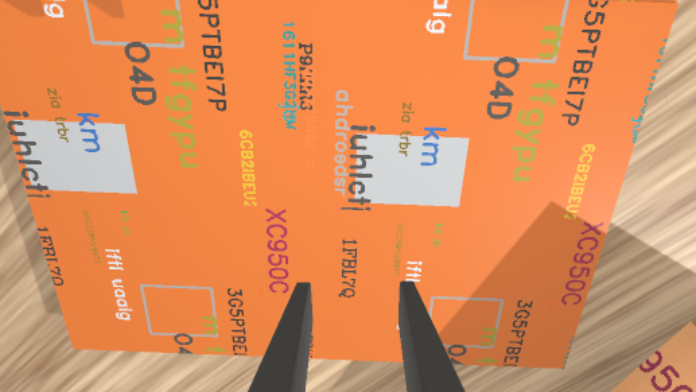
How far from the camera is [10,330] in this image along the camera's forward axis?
206 mm

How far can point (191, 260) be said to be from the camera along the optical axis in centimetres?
17.2

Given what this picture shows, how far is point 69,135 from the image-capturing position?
15.2cm

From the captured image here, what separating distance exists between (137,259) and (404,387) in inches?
5.54

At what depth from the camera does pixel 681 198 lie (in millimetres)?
167

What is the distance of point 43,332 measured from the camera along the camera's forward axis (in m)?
0.206

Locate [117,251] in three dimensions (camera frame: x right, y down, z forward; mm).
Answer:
(-93, 22, 172)

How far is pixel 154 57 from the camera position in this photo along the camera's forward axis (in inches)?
5.51

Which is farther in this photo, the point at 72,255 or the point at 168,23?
the point at 72,255

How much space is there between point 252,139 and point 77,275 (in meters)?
0.099

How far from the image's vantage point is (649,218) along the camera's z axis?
17.1cm

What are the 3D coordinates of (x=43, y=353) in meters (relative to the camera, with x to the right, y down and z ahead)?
(-0.151, 0.078, 0.211)

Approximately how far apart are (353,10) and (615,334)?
0.614 feet

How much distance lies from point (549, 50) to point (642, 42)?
0.029 m

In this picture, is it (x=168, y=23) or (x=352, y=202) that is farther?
(x=352, y=202)

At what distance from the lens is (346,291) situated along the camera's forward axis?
0.579 ft

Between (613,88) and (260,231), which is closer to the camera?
(613,88)
